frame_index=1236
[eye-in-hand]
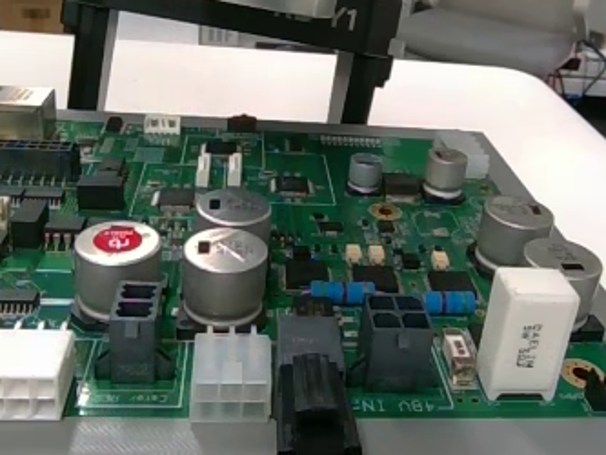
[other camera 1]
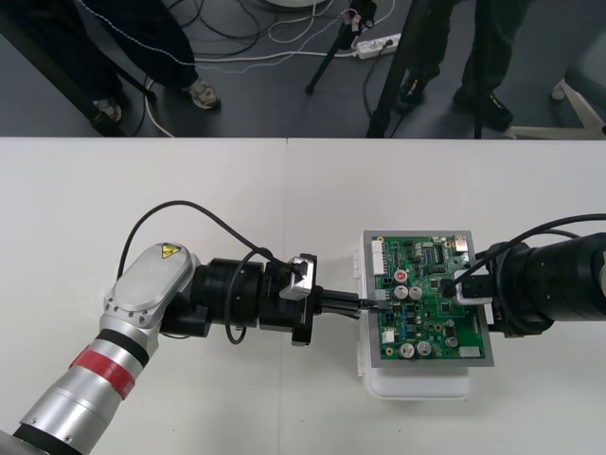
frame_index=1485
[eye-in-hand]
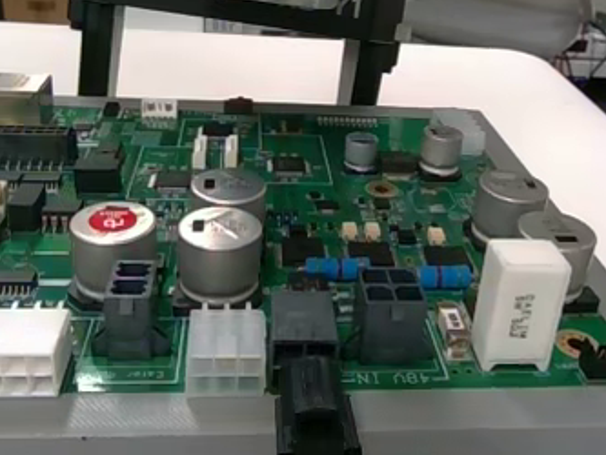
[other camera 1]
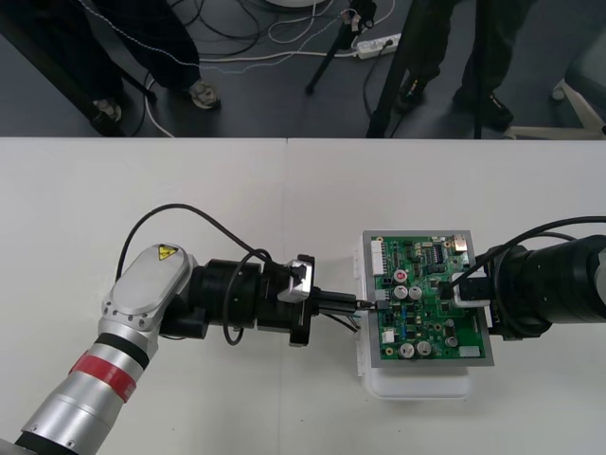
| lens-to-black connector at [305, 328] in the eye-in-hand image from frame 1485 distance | 12.9cm |
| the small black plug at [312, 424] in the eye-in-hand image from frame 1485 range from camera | 11.0cm |
